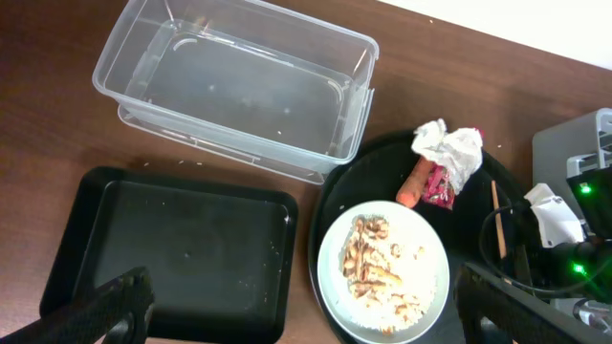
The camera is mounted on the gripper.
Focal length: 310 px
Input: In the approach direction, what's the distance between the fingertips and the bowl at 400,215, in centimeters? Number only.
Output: 30.6
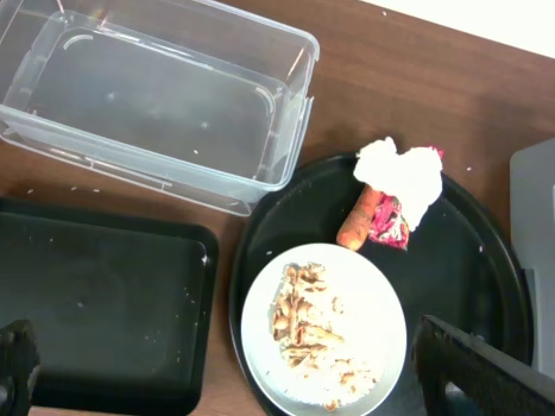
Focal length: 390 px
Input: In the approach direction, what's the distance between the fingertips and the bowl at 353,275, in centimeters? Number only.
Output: 29.6
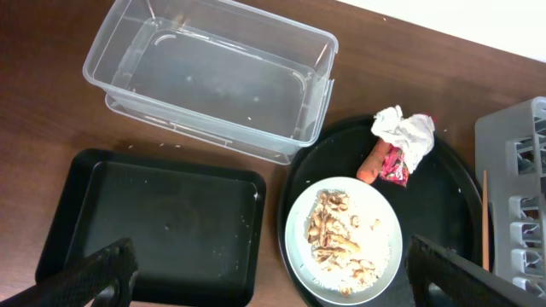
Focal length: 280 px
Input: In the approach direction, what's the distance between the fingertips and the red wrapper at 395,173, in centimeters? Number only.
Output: 33.8
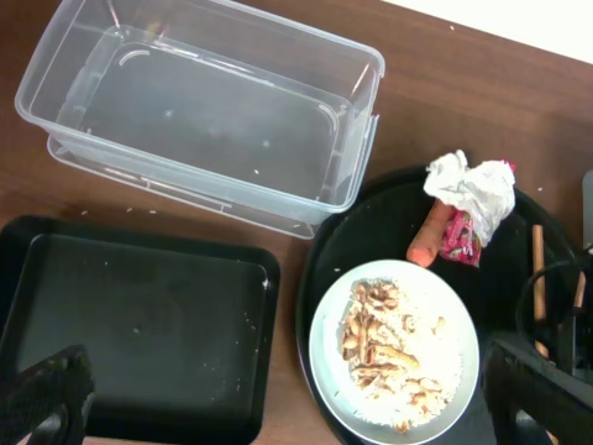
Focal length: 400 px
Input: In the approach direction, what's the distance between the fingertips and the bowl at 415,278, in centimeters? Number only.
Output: 30.5
